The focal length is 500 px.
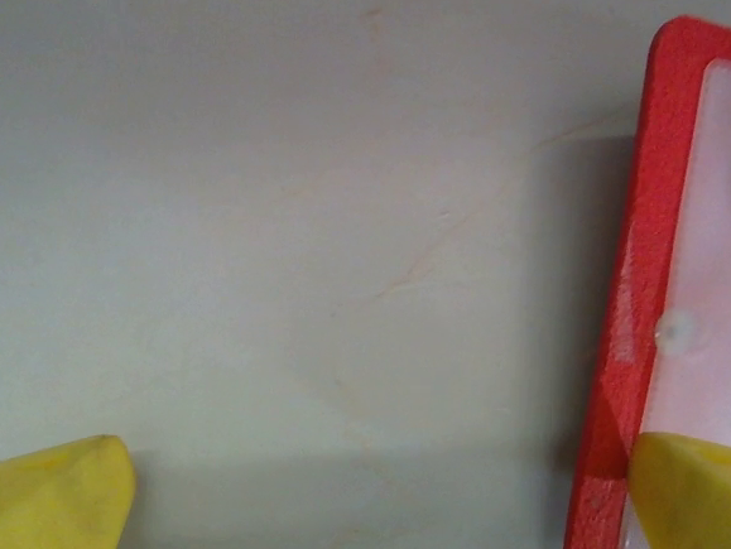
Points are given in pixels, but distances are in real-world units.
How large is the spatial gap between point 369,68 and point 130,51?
5.0cm

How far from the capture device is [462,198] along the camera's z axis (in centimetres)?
10.6

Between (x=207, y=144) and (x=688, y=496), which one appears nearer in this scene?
(x=688, y=496)

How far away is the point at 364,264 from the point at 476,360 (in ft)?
0.104

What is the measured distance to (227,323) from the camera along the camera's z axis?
0.104m

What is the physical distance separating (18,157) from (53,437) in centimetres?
5.8

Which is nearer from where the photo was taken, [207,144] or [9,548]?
[9,548]

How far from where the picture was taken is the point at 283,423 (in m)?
0.105

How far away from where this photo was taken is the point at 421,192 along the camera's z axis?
0.106m

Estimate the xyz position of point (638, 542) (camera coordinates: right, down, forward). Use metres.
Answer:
(0.053, 0.052, 0.095)

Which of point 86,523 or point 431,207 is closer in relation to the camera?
point 86,523

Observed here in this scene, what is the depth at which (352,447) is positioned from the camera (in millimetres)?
105

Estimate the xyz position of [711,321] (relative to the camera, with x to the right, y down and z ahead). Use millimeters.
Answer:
(69, 9, 98)

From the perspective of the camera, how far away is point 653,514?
0.086m

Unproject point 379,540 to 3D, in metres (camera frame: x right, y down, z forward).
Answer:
(0.003, 0.057, 0.106)

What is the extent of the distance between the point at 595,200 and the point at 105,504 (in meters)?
0.114

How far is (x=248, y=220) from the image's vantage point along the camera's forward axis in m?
0.104

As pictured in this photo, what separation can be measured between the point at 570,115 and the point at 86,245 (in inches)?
4.19

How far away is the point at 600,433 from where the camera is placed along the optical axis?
93mm

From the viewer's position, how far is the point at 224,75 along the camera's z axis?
0.341 ft

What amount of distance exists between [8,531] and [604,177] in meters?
0.122
